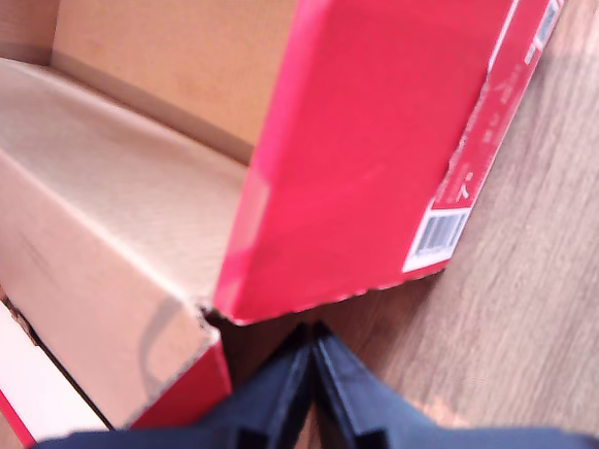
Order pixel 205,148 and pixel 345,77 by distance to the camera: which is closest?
pixel 345,77
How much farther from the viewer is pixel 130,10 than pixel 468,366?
124 mm
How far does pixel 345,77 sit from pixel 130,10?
263 mm
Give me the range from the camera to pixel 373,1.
76 mm
